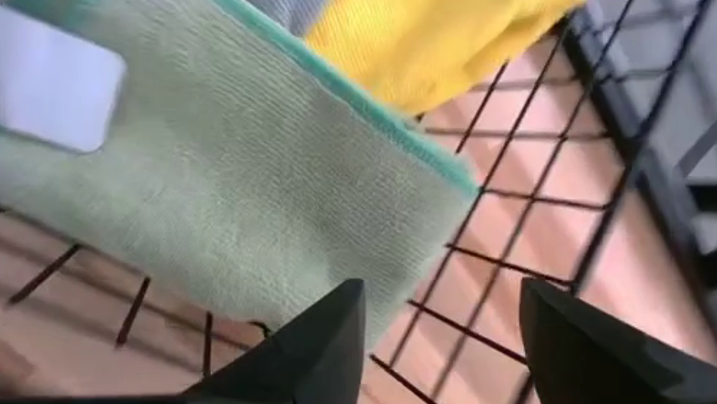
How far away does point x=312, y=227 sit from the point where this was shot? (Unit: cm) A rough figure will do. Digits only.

17

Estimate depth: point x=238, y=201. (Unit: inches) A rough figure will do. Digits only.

7

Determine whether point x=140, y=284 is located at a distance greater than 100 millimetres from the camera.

Yep

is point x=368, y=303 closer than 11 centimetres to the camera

Nope

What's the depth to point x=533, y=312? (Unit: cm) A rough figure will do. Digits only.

9

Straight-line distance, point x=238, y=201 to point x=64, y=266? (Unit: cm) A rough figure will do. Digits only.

9

